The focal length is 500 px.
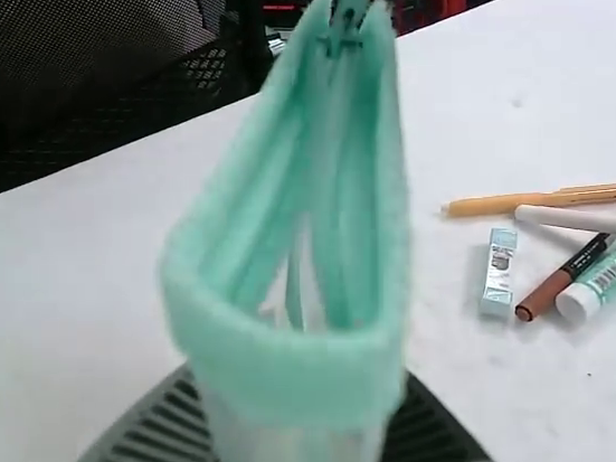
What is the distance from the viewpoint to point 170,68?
0.734m

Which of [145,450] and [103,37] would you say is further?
[103,37]

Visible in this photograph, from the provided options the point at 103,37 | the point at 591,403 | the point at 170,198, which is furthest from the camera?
the point at 103,37

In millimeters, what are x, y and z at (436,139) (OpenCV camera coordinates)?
(103, -73, 404)

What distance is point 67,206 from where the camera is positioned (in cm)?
41.2

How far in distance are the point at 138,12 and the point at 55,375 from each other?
0.519 m

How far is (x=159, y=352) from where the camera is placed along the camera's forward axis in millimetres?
304

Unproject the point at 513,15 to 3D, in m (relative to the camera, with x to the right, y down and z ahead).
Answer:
(0.215, -0.226, 0.530)

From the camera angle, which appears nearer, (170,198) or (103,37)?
(170,198)

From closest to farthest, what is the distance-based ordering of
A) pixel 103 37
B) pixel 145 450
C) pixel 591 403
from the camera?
pixel 145 450 → pixel 591 403 → pixel 103 37

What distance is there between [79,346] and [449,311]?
0.227 m

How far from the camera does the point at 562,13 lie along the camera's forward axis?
0.522 m

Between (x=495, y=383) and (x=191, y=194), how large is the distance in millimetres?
258

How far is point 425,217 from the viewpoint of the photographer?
34.8 centimetres

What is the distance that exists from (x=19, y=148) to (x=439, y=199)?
1.918 feet

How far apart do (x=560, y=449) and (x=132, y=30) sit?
0.668 m

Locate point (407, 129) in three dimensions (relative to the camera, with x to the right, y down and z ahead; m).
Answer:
(0.083, -0.084, 0.419)

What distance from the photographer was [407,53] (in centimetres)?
50.2

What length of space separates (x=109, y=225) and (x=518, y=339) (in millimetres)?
298

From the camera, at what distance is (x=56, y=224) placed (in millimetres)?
400

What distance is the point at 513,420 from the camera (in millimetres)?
246

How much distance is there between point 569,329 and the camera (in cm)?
27.5

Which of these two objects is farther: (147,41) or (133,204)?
(147,41)
